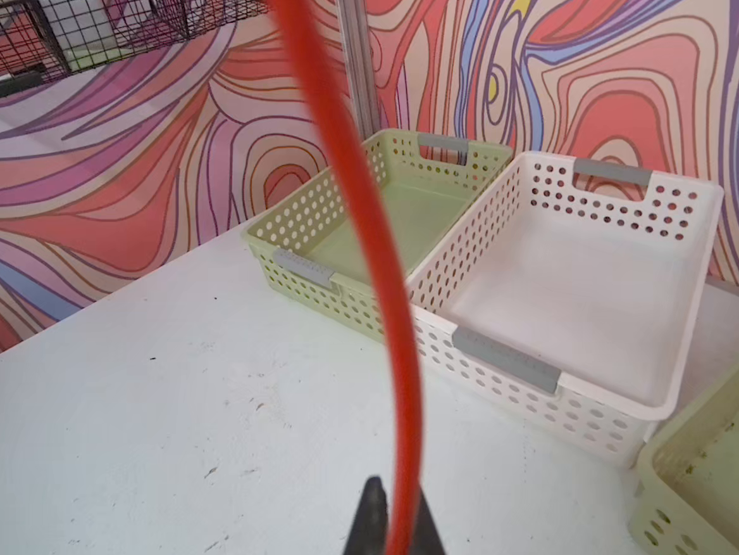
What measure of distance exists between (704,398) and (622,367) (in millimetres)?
115

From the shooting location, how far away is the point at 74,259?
60.3 centimetres

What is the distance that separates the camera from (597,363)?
1.235 ft

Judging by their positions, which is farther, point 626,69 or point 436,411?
point 626,69

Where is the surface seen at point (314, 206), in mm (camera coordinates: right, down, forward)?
(-73, -88, 560)

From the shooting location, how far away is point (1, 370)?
50.8 cm

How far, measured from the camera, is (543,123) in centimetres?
54.1

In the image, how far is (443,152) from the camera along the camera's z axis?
1.983ft

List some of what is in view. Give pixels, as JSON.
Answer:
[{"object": "orange cable", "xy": [389, 277]}]

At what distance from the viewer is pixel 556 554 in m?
0.29

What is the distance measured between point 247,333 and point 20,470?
222 mm

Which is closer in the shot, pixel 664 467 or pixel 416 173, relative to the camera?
pixel 664 467

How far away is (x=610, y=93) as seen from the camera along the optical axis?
459 mm

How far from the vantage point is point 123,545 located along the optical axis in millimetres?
343

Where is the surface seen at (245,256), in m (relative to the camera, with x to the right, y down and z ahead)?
(-0.171, -0.028, 0.596)

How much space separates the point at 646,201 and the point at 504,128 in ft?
0.71

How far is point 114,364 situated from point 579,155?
23.39 inches

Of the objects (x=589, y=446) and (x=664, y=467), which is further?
(x=589, y=446)
